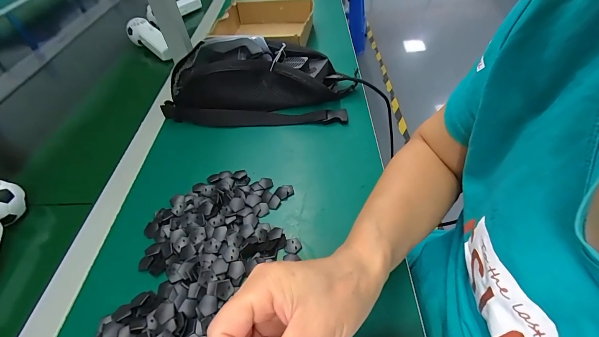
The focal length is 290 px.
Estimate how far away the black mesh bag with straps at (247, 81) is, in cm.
48.1
